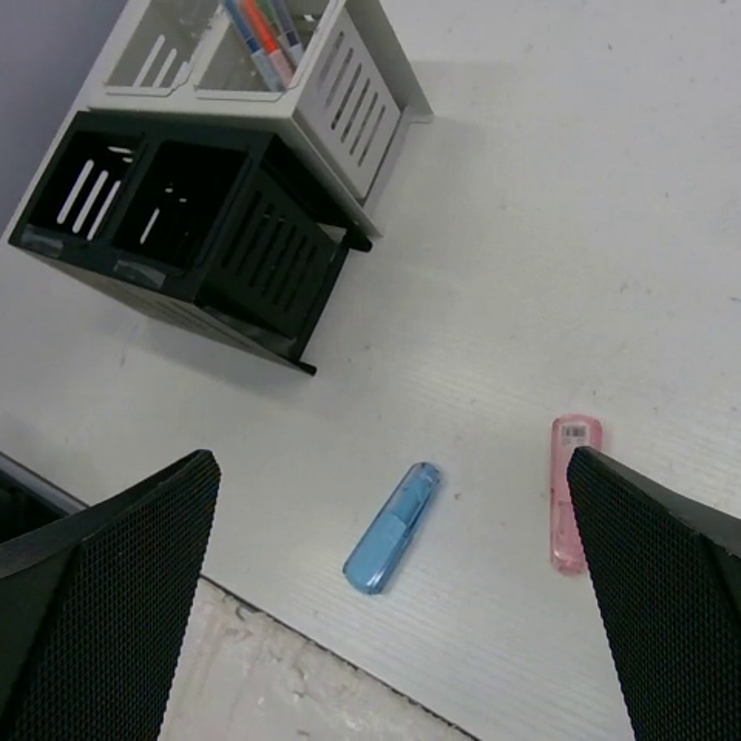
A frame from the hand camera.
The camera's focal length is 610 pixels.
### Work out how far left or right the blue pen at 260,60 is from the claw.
Left by 8.9 cm

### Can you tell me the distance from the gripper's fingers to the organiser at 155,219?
31.3 cm

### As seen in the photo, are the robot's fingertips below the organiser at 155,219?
Yes

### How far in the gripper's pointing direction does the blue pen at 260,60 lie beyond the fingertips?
32.9 cm

